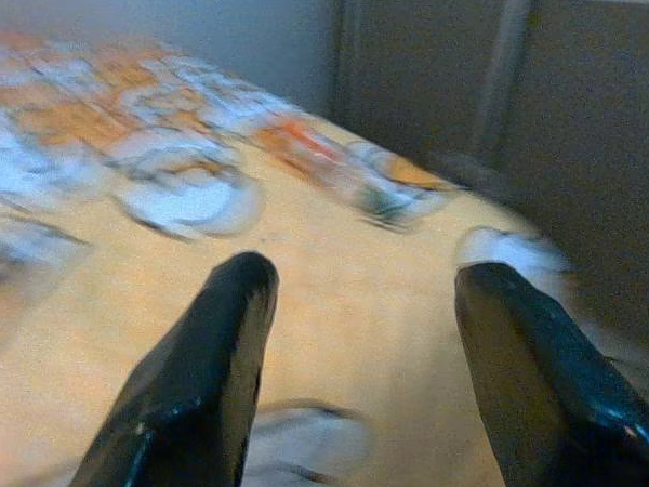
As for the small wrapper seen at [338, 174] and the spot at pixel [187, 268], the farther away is the small wrapper seen at [338, 174].
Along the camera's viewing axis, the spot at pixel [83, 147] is 56.3 centimeters out.
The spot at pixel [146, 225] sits 40.1 centimeters from the camera.
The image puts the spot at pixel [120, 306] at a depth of 31.4 centimeters.
